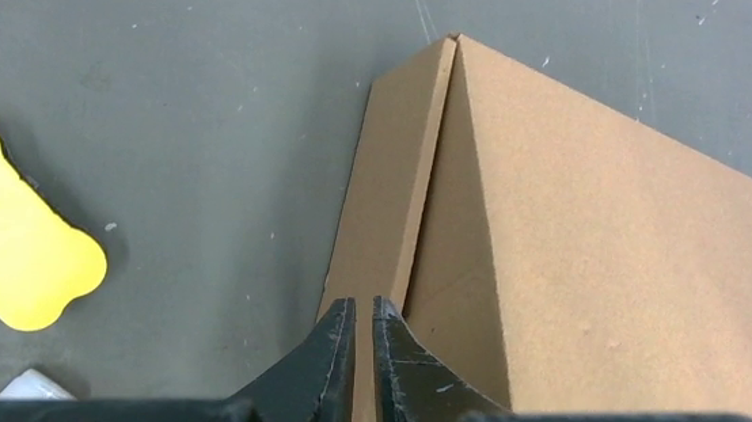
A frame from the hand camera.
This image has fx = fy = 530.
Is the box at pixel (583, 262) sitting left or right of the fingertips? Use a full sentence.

Horizontally, the box at pixel (583, 262) is offset from the gripper to the right.

